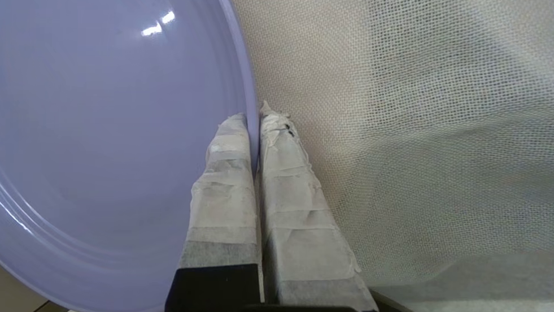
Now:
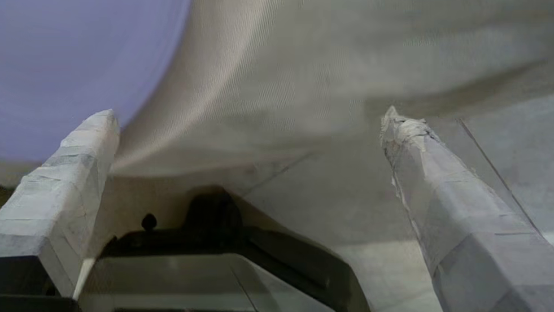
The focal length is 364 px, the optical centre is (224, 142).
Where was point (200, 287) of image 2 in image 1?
out of view
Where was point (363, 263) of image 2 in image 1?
out of view
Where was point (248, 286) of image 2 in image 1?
out of view
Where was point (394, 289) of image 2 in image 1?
out of view
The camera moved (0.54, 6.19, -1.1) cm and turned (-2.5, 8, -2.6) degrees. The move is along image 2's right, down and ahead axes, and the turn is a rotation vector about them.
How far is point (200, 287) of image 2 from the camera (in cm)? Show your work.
Match in image 1: out of view, so can't triangulate
Depth by eye ≈ 51.0 cm
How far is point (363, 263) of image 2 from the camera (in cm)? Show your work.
Match in image 1: out of view, so can't triangulate
Depth by eye ≈ 66.8 cm
